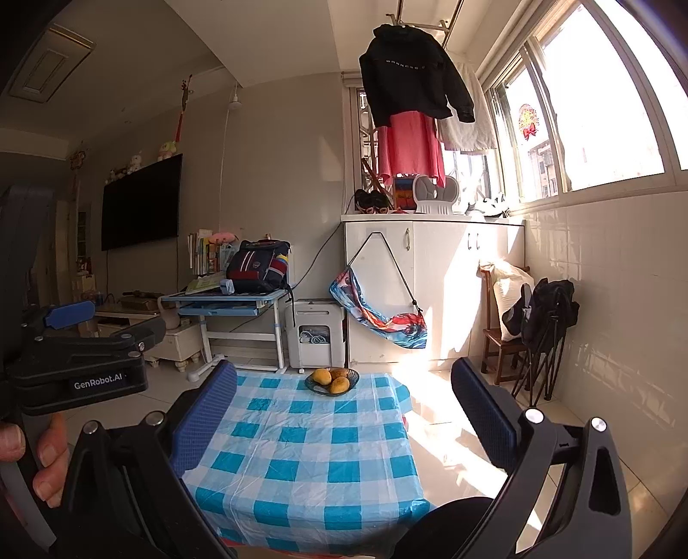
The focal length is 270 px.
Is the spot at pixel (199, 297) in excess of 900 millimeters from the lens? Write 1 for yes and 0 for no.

1

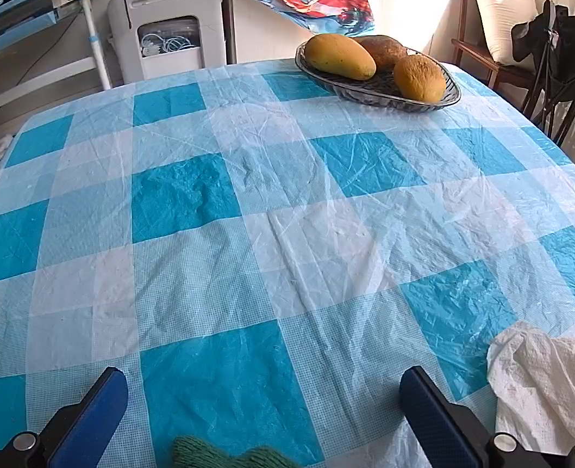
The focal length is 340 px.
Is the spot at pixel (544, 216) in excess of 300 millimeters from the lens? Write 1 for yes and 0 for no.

0

